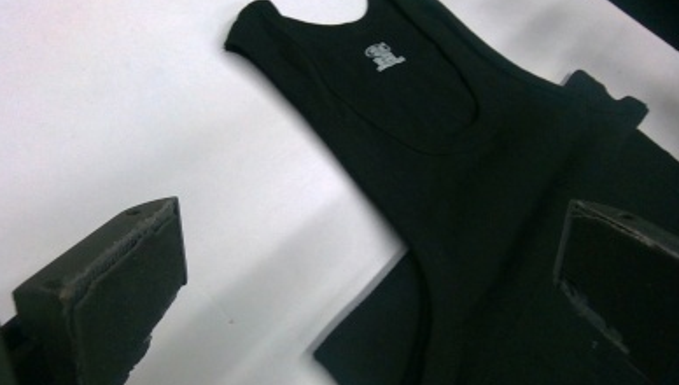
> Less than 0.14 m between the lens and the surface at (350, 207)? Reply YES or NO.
NO
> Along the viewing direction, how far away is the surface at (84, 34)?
0.216 m
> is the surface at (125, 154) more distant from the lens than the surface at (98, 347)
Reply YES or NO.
YES
